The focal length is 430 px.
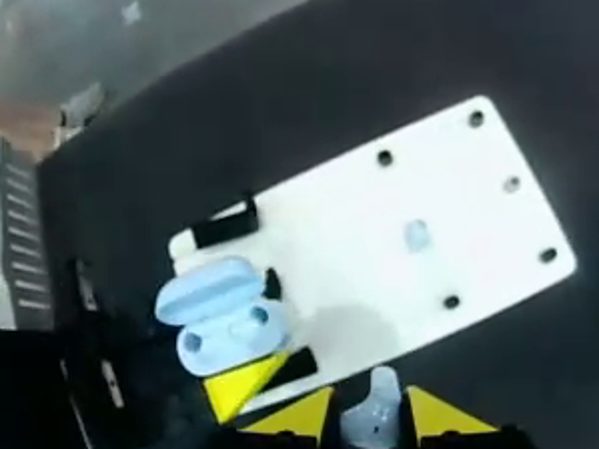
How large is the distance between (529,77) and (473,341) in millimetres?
225

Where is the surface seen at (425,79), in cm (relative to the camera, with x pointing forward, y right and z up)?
(33.4, 10.2, 12.4)

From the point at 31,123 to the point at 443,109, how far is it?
3.933 ft

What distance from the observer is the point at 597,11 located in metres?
0.296

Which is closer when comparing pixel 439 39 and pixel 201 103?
pixel 439 39

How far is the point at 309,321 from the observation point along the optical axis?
0.312 meters

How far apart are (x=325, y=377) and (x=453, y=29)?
316 millimetres

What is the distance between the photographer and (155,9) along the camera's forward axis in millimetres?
1555

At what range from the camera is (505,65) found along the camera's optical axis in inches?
12.39

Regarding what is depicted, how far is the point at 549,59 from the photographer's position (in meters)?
0.303

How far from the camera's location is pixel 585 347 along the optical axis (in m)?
0.248

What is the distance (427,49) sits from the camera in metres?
0.340

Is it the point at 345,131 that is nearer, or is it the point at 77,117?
the point at 345,131

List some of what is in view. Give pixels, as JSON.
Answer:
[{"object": "pale earbud", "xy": [369, 415]}]

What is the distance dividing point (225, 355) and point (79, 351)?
8.9cm

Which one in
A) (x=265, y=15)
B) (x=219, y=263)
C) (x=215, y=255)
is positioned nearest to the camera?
(x=219, y=263)

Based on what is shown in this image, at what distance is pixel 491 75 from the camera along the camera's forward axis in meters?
0.317

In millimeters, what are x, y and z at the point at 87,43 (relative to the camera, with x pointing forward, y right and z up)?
(1652, -1013, 817)
